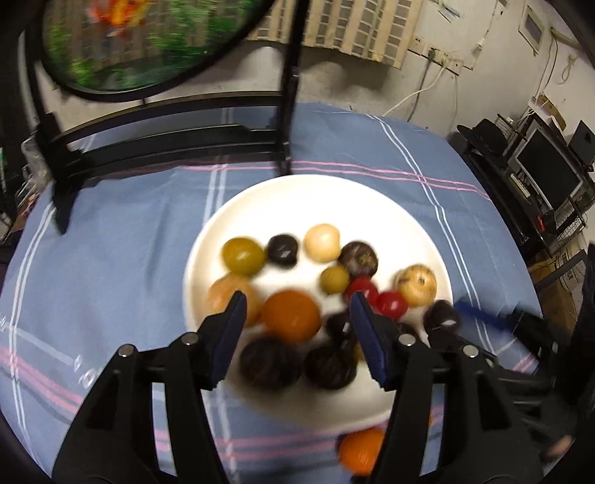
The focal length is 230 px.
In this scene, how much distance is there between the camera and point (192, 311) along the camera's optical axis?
0.509ft

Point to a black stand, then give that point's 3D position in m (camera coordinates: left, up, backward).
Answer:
[164, 145], at (0.171, 0.116, -0.242)

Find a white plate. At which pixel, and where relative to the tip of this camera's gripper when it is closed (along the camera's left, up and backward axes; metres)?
(283,194), offset (0.015, 0.081, -0.118)

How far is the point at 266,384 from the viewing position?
0.13 m

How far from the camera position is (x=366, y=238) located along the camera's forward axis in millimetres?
249

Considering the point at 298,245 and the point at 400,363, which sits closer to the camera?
the point at 400,363

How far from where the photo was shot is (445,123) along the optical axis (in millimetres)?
915

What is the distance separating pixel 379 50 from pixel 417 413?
904 mm

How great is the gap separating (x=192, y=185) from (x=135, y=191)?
0.08 m

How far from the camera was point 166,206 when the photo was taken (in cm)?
23.9

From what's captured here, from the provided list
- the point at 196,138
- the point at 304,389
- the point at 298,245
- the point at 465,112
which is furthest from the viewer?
the point at 465,112

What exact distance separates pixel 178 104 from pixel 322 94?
797mm

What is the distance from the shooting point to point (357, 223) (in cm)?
25.5

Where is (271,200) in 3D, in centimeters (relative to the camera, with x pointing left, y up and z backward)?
(2.8, 3.8, -24.3)

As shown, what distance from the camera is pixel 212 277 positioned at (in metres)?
0.19

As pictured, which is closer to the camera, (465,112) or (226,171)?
(226,171)

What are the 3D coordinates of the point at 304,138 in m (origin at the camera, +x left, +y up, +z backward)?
(-0.012, 0.157, -0.345)

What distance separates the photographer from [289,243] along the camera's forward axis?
20.6 centimetres

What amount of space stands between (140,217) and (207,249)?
0.12 metres
